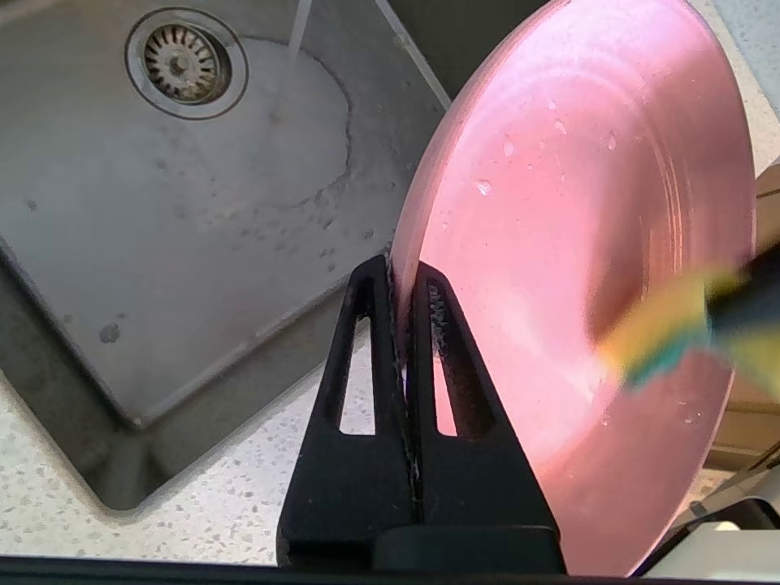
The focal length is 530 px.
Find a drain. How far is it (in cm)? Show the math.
Position in the image: (185, 54)
Opposite edges: (127, 63), (246, 63)
Apparent size = 246 − 127 = 119 px
Real size ≈ 11.7 cm
Distance from the camera = focal length × real size ÷ apparent size = 530 × 11.7 ÷ 119 = 52.1 cm
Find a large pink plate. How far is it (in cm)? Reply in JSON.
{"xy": [582, 193], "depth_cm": 20.2}
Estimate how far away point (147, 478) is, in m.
0.309
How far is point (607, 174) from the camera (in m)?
0.206
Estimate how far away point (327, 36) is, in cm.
58.8
